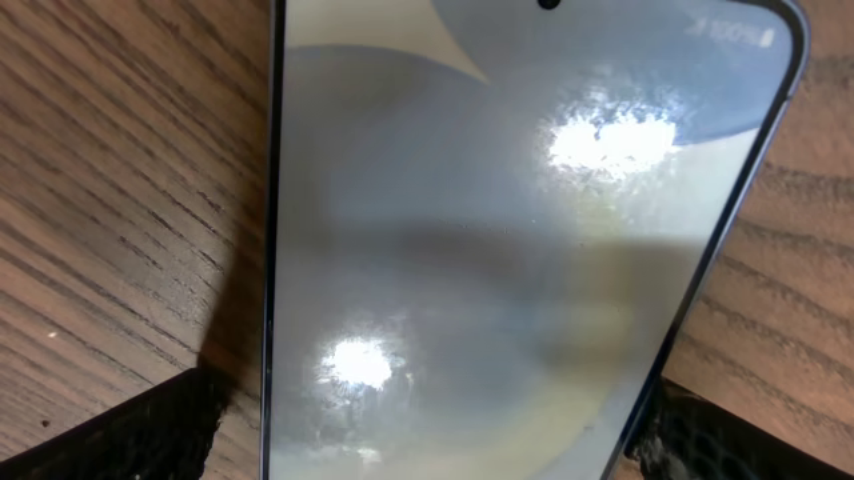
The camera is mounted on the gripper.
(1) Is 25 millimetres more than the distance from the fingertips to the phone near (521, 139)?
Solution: No.
